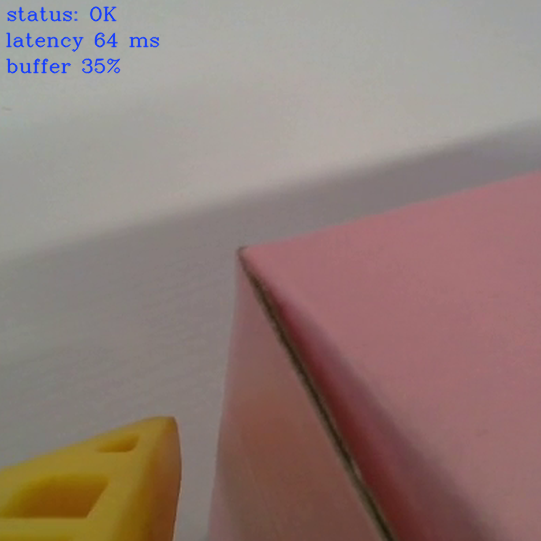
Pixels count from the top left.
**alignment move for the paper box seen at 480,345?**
2.3 centimeters to the right; 3.4 centimeters up

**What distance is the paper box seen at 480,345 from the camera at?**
~6.3 centimeters

